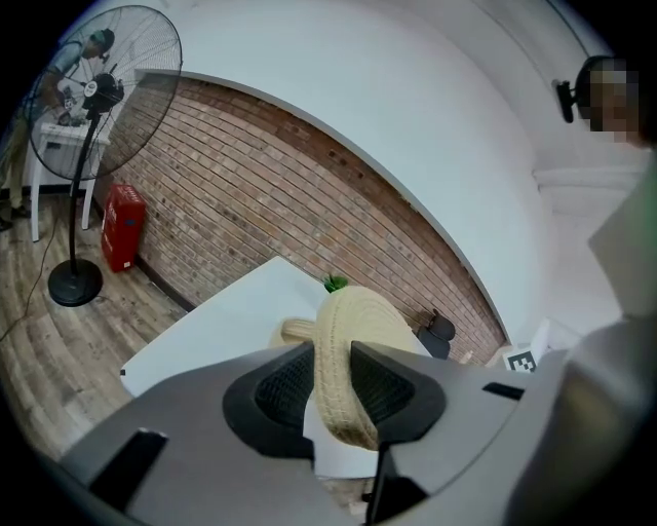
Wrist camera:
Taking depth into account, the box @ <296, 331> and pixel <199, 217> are 935 mm apart.
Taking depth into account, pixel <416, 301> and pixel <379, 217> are 657 mm apart.
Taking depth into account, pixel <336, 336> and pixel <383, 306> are 64 mm apart.
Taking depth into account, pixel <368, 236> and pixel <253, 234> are 656 mm apart.
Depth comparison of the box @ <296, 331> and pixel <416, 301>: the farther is pixel <416, 301>.
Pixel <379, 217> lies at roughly 849 mm from the camera.
